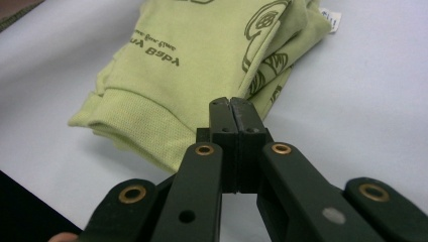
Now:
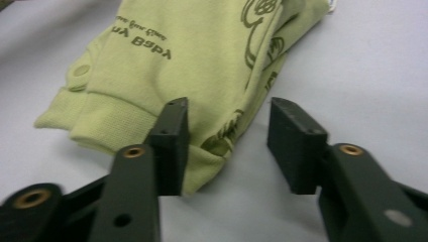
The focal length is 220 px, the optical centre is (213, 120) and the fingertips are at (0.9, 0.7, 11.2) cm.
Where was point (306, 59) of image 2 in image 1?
[308, 76]
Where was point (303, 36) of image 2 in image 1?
[305, 54]
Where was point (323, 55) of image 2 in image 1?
[324, 73]
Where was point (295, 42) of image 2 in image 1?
[298, 59]
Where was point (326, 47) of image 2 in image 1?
[327, 65]
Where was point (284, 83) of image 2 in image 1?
[287, 96]
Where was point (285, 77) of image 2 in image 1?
[288, 91]
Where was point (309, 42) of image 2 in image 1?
[311, 60]
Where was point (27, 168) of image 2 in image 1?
[57, 162]
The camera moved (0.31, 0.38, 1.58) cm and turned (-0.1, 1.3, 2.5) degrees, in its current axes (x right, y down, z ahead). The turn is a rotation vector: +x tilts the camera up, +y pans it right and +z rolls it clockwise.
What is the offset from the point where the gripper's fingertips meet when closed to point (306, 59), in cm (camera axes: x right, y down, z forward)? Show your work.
Match in image 1: (308, 76)
Lens distortion: small
Without the rotation = (308, 76) rotated by (0.1, -1.3, -2.5) degrees = (300, 72)
Disparity in y = 72 − 59 = 13 px
Pixels from centre = 72 − 120 = -48 px
Depth = (focal length × move down − pixels from centre × move ahead) ÷ disparity = (220 × 0.38 − (-48) × 1.58) ÷ 13 = (83.6 − (-75.84)) ÷ 13 = 159.44 ÷ 13 = 12.3 cm
Right of the camera = (x − centre x) × depth ÷ focal length = (306 − 213) × 12.3 ÷ 220 = 5.2 cm
Down from the camera = (y − centre y) × depth ÷ focal length = (59 − 120) × 12.3 ÷ 220 = -3.4 cm
Offset = (right, down, depth) − fingertips = (5.2, -3.4, 12.3) − (0.9, 0.7, 11.2) = (4.3, -4.1, 1.1) cm
Would closing now pinch that exact spot? no
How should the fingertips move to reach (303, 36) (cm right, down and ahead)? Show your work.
Match in image 1: (305, 54)
Lens distortion: small
Without the rotation = (305, 54) rotated by (0.1, -1.3, -2.5) degrees = (296, 50)
Disparity in y = 50 − 36 = 14 px
Pixels from centre = 50 − 120 = -70 px
Depth = (focal length × move down − pixels from centre × move ahead) ÷ disparity = (220 × 0.38 − (-70) × 1.58) ÷ 14 = (83.6 − (-110.6)) ÷ 14 = 194.2 ÷ 14 = 13.9 cm
Right of the camera = (x − centre x) × depth ÷ focal length = (303 − 213) × 13.9 ÷ 220 = 5.7 cm
Down from the camera = (y − centre y) × depth ÷ focal length = (36 − 120) × 13.9 ÷ 220 = -5.3 cm
Offset = (right, down, depth) − fingertips = (5.7, -5.3, 13.9) − (0.9, 0.7, 11.2) = (4.8, -6.0, 2.7) cm
Would closing now pinch that exact spot? no
